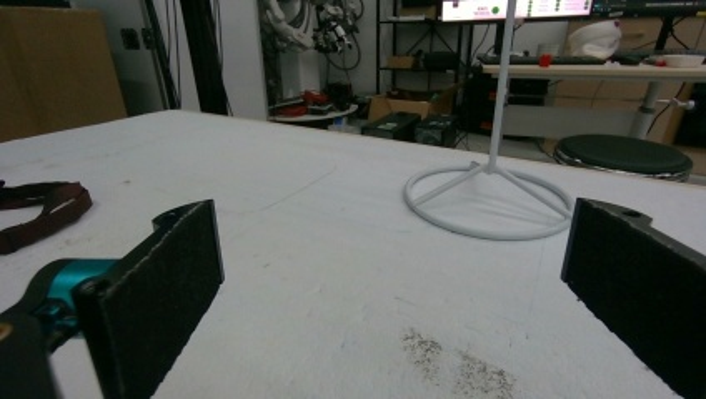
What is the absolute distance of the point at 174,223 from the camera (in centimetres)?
7.4

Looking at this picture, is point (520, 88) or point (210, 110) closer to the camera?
point (210, 110)

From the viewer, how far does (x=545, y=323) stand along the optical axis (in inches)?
7.04

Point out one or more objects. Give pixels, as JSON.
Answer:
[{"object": "tie", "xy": [40, 208]}]

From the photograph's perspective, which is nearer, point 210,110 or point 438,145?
point 210,110

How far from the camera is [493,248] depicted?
0.787 feet

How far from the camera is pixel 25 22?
4.887 ft

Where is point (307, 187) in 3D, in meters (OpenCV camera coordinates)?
(-0.043, -0.011, 0.340)

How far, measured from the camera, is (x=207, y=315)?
0.187 metres

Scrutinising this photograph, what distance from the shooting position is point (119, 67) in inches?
85.36

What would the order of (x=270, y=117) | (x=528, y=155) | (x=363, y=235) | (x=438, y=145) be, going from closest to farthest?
(x=363, y=235) < (x=438, y=145) < (x=528, y=155) < (x=270, y=117)

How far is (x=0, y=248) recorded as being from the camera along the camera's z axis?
24.3 cm

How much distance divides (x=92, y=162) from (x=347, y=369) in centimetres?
41.7

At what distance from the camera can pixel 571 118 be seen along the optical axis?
5.453 ft

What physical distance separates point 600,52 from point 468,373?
1727 millimetres

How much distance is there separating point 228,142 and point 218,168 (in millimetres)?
103

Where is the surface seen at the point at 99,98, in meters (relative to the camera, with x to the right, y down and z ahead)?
(-1.245, -0.490, 1.759)

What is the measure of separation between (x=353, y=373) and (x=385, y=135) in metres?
1.561
